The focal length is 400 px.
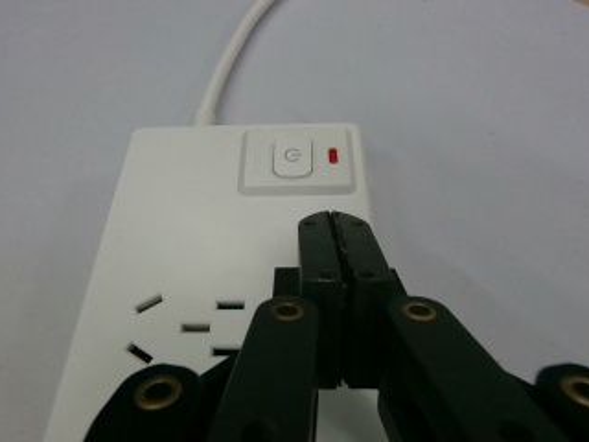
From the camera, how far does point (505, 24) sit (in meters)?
0.215

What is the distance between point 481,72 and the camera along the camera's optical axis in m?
0.195

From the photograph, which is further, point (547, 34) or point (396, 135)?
point (547, 34)

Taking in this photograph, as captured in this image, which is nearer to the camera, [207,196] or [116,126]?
[207,196]

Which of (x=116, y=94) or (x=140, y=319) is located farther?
(x=116, y=94)

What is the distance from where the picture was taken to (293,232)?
12.2cm

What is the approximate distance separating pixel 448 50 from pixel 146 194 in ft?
0.547

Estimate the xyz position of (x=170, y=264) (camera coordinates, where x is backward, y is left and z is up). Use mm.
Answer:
(-118, 37, -13)

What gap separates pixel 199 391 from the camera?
0.057m

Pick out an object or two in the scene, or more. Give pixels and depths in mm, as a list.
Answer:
- power strip (183, 267): 118 mm
- switch (291, 159): 135 mm

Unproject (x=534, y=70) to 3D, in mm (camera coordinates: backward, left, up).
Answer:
(-195, -118, 74)

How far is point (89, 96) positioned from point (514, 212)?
198mm

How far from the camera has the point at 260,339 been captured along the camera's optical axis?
0.063 metres

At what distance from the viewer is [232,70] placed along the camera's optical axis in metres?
0.201

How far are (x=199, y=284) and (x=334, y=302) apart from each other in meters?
0.052

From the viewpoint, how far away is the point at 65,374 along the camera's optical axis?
103 millimetres

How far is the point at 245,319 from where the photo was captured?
0.108 m

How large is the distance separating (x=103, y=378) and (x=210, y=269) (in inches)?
1.52
